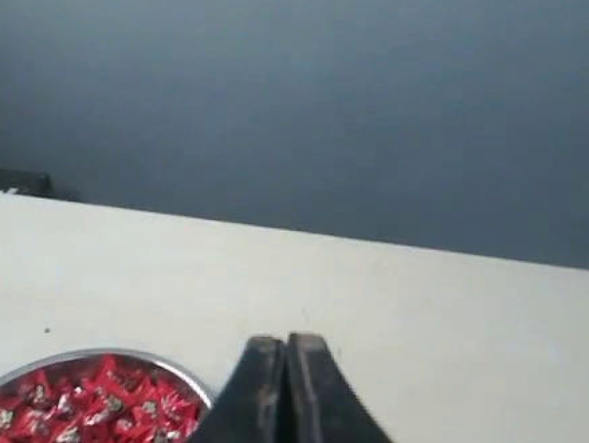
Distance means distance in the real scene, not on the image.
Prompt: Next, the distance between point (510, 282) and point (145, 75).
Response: 58.6 centimetres

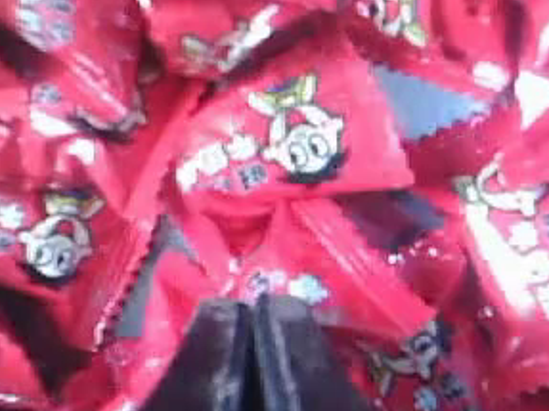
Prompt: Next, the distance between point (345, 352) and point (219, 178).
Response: 3.4 centimetres

